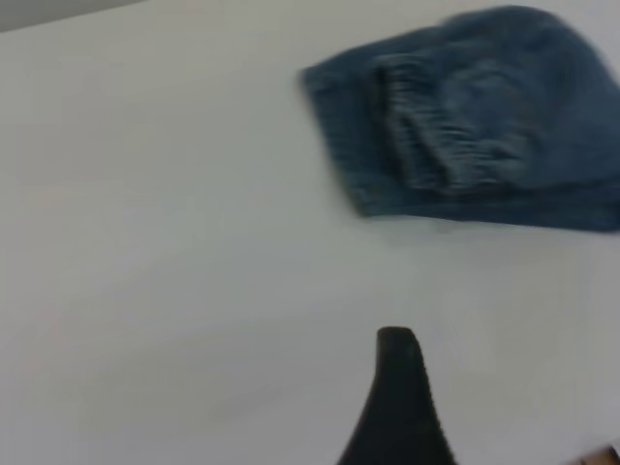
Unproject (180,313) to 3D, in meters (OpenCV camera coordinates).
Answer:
(-0.102, 0.056, 0.450)

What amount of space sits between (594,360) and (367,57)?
336 millimetres

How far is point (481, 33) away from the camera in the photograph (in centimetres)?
57.2

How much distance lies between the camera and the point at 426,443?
8.4cm

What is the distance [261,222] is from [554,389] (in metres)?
0.258

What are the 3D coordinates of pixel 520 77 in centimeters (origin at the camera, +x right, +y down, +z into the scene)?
(18.1, -14.3, 53.0)

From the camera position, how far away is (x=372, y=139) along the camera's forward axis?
1.733ft

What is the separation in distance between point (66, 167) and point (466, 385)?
15.04 inches

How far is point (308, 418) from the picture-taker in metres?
0.409

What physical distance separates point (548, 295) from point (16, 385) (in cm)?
39.7

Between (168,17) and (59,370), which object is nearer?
(59,370)

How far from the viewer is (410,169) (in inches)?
18.32

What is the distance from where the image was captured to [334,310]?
45.4 cm

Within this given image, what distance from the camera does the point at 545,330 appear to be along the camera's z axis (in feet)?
1.476

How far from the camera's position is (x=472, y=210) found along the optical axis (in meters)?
0.488

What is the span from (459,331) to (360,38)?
1.114ft

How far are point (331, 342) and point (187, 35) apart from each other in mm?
374

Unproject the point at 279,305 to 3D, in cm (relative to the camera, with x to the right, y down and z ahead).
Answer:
(-2.8, 5.1, 45.6)

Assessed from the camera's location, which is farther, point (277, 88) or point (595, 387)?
point (277, 88)

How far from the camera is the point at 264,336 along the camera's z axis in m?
0.441
